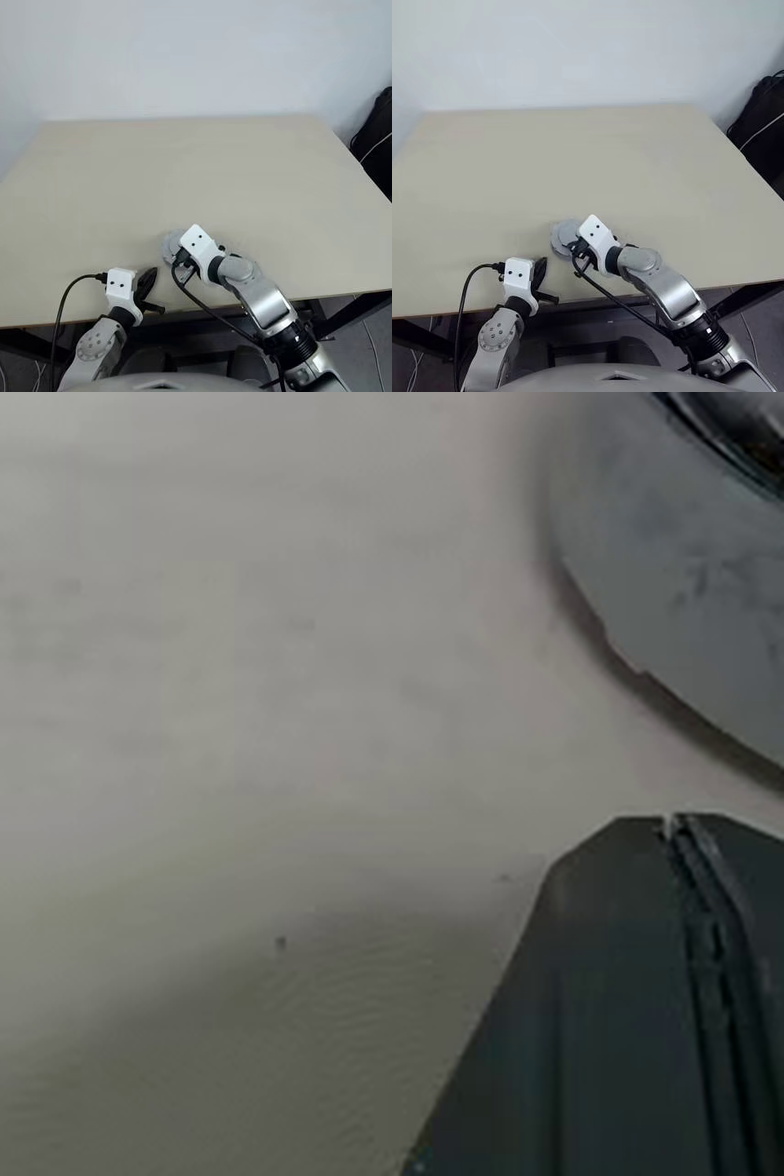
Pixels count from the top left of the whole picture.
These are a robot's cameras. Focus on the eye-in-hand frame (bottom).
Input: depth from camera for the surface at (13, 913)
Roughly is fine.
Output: It's about 11 centimeters away.
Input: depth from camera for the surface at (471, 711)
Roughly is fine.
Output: It's about 13 centimeters away.
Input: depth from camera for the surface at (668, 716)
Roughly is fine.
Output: It's about 13 centimeters away.
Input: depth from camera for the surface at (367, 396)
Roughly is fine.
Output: It's about 16 centimeters away.
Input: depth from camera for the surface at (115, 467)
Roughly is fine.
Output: It's about 14 centimeters away.
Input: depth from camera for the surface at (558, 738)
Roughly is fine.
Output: It's about 12 centimeters away.
